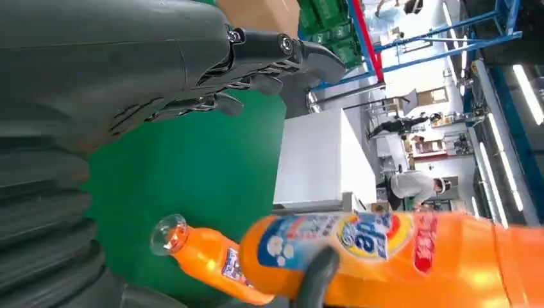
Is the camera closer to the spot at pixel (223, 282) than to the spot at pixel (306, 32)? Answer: yes
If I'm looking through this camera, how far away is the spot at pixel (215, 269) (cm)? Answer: 41.6
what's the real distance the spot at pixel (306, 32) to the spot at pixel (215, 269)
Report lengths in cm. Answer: 227.3
